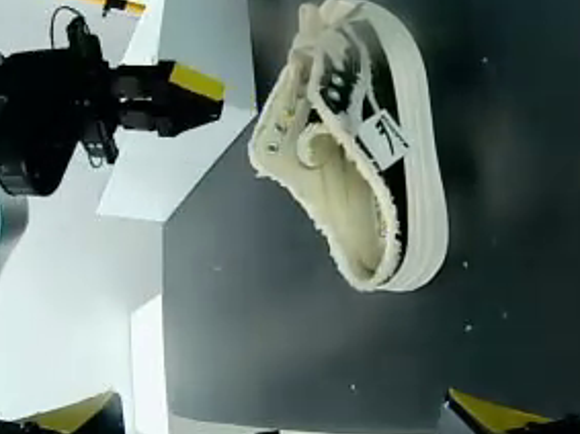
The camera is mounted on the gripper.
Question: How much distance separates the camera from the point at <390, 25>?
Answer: Around 12.6 inches.

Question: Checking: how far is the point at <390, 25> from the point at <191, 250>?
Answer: Estimated: 18.9 inches.

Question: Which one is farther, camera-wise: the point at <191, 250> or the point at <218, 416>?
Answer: The more distant is the point at <191, 250>.

